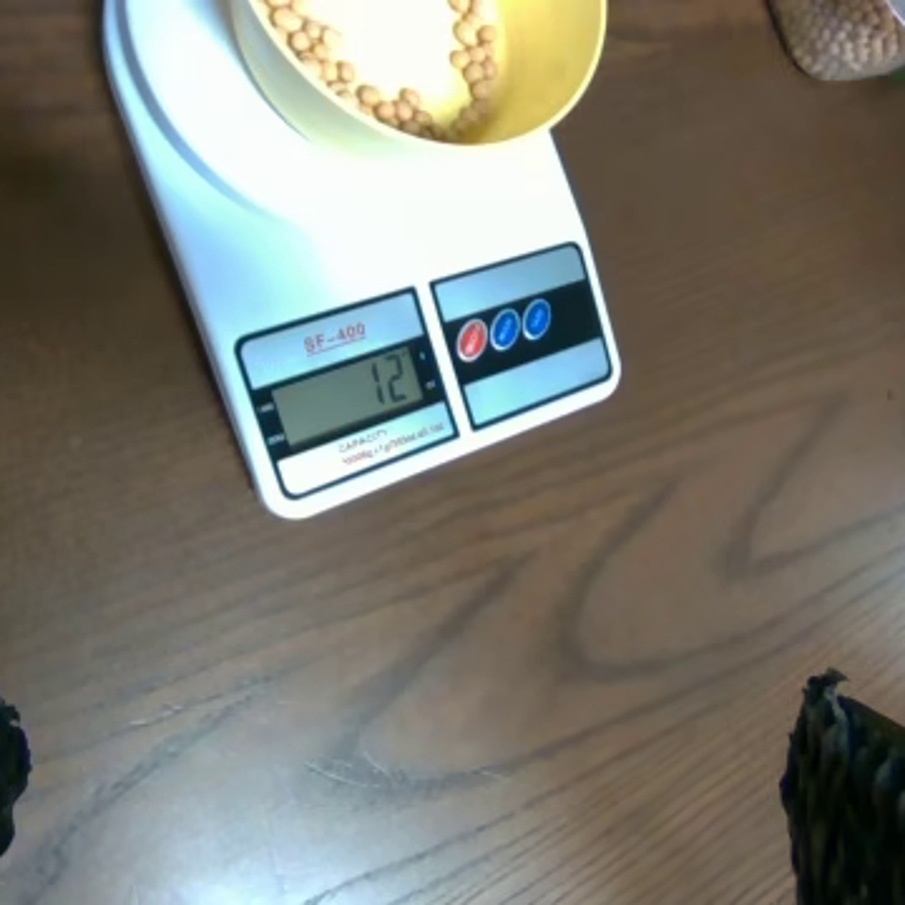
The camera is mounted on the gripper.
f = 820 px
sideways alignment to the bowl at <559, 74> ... Right 4.7 cm
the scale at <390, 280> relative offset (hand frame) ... Left 0.7 cm; up 0.1 cm; forward 20.9 cm
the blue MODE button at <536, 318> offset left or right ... Right 4.7 cm
